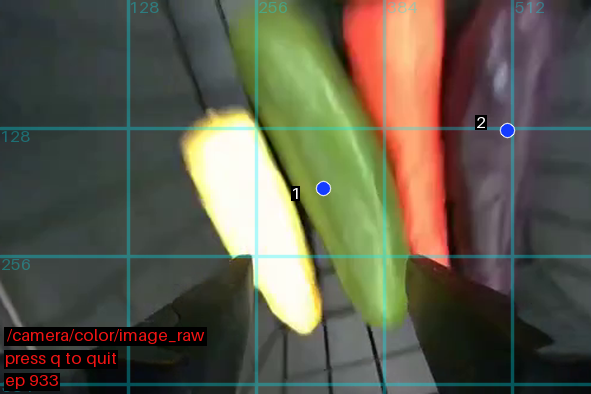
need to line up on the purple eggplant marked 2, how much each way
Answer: right 77 millimetres / up 30 millimetres
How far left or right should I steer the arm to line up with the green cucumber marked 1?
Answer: left 2 millimetres
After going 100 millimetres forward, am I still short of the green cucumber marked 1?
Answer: nope
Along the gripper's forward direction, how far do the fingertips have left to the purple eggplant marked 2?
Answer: 71 millimetres
